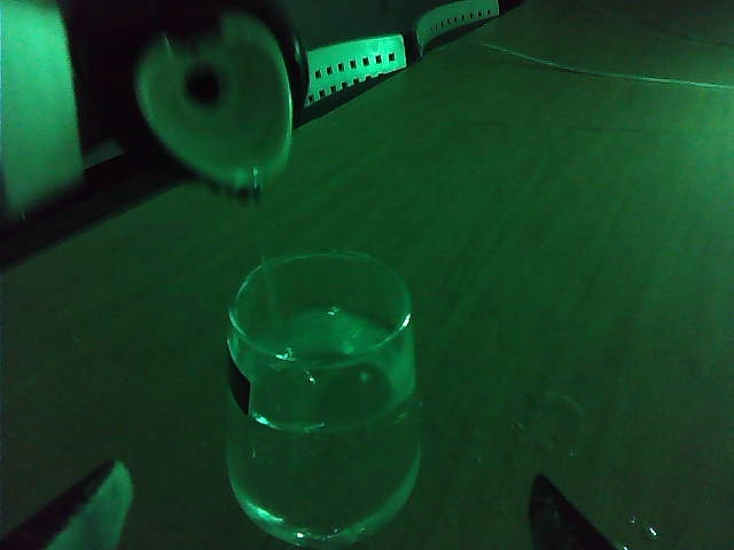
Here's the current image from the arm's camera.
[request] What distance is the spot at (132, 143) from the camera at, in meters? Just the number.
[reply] 0.151
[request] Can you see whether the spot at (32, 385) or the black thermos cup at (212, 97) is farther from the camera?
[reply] spot at (32, 385)
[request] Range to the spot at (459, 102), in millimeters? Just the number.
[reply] 984
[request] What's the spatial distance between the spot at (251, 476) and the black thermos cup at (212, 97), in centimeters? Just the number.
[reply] 12.9
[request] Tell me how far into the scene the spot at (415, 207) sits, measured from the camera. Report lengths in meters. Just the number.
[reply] 0.669
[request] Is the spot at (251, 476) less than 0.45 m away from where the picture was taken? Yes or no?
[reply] Yes.
